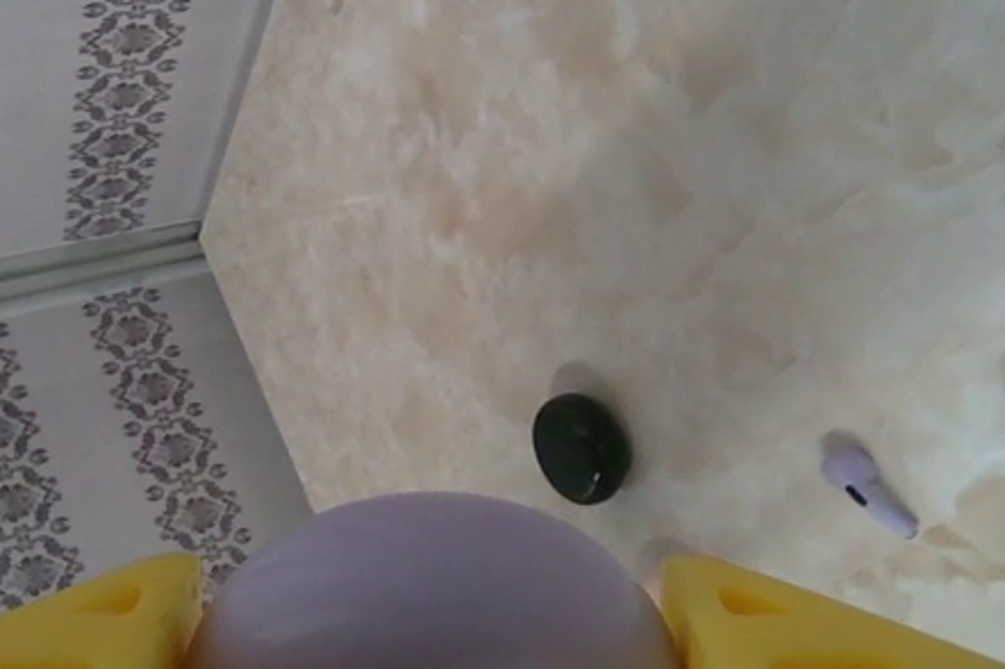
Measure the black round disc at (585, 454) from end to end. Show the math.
True size ≈ 4.6 cm
Edges: (549, 403), (612, 492)
Apparent size = √((612 - 549)² + (492 - 403)²) = 109 px
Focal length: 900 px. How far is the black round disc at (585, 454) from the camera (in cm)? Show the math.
Depth = focal length · true size / apparent size = 900 · 4.6 / 109 = 38.0 cm
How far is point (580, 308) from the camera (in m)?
0.388
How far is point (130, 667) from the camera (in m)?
0.070
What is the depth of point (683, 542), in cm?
36.7
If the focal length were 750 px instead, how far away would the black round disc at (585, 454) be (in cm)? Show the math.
Depth = focal length · true size / apparent size = 750 · 4.6 / 109 = 31.7 cm
